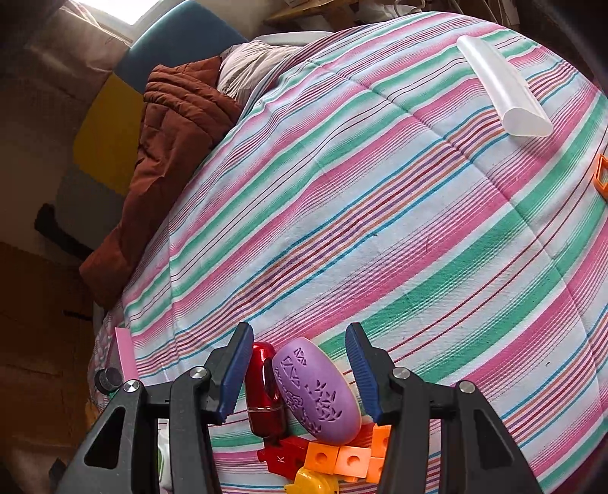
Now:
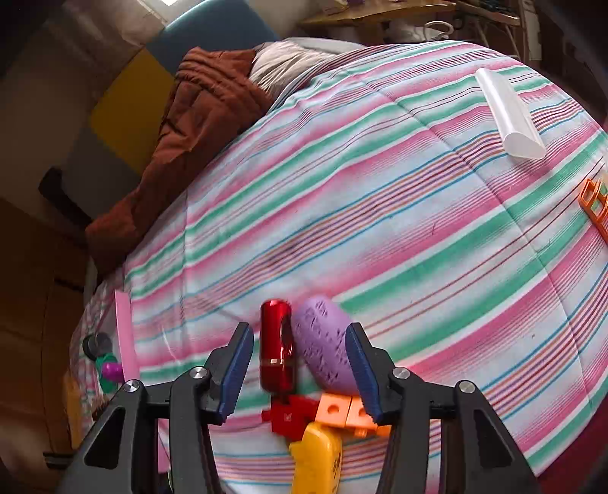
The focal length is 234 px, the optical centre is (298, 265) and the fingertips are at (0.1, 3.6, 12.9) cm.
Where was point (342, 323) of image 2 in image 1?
[323, 373]
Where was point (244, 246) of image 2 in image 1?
[224, 279]
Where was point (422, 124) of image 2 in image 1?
[403, 111]
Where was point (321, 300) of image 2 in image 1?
[300, 345]
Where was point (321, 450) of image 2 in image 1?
[314, 490]
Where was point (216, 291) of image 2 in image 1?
[204, 327]
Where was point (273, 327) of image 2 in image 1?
[256, 372]
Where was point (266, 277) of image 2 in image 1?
[248, 314]
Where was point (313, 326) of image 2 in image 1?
[292, 375]
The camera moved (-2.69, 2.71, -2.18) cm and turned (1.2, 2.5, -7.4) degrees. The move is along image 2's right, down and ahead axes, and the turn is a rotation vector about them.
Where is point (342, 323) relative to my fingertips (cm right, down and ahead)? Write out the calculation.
In image 1: (323, 373)
Lens distortion: too large to triangulate
Estimated depth ≈ 14.1 cm
Right of the camera = (x - centre x) × depth / focal length = (342 - 298) × 14.1 / 234 = 2.7 cm
Down from the camera = (y - centre y) × depth / focal length = (323 - 265) × 14.1 / 234 = 3.5 cm
From the fingertips = (right, down, depth) - fingertips = (2.7, 3.5, 14.1) - (0.1, 3.6, 12.9) = (2.6, -0.1, 1.2) cm
Between the fingers? maybe
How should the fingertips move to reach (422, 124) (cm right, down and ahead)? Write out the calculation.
In image 1: (403, 111)
Lens distortion: too large to triangulate
Estimated depth ≈ 18.7 cm
Right of the camera ≈ 12.9 cm
Down from the camera ≈ -14.7 cm
From the fingertips = (right, down, depth) - fingertips = (12.9, -14.7, 18.7) - (0.1, 3.6, 12.9) = (12.8, -18.3, 5.8) cm
Between the fingers? no
